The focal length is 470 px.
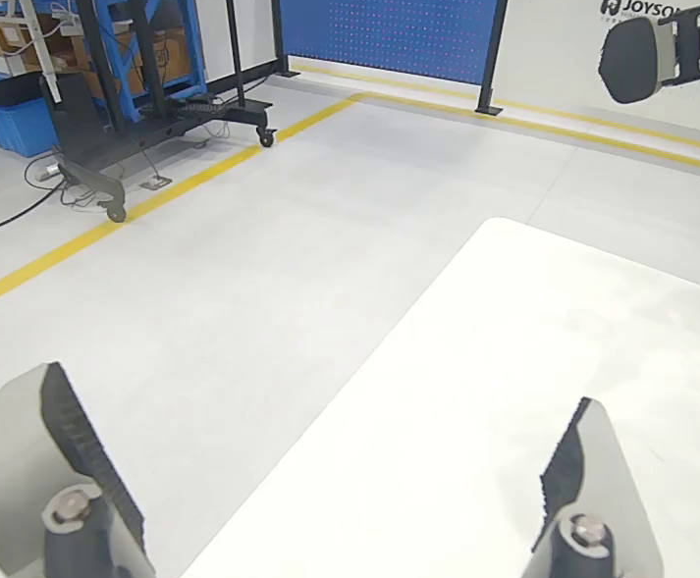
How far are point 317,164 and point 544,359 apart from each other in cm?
209.1

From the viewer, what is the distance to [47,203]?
2.128 m

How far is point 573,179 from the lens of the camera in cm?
242.4

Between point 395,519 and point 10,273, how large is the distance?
1.860 m

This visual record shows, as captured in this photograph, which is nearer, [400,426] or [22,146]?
[400,426]

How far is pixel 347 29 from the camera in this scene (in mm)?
3396

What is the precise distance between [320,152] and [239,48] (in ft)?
4.211

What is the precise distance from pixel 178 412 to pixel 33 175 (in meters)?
1.805

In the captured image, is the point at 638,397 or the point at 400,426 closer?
the point at 400,426

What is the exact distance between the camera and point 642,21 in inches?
15.01

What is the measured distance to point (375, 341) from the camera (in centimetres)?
143.3

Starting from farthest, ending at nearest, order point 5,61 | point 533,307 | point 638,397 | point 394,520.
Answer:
point 5,61
point 533,307
point 638,397
point 394,520

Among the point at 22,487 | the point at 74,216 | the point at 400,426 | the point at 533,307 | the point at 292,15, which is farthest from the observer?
the point at 292,15

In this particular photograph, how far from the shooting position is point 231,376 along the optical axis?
4.268 feet

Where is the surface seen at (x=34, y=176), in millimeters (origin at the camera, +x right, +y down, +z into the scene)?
(-1523, -550, 2318)

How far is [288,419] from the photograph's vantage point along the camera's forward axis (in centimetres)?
118.5

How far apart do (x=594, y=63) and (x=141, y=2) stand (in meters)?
2.301

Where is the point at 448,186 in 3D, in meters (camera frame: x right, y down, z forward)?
(0.454, -0.465, 2.306)

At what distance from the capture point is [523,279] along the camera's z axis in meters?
0.645

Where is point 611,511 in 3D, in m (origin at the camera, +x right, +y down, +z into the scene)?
(0.051, 0.043, 0.085)

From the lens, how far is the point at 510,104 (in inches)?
123.00

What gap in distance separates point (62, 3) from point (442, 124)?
6.454 feet

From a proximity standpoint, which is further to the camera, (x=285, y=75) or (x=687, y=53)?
(x=285, y=75)
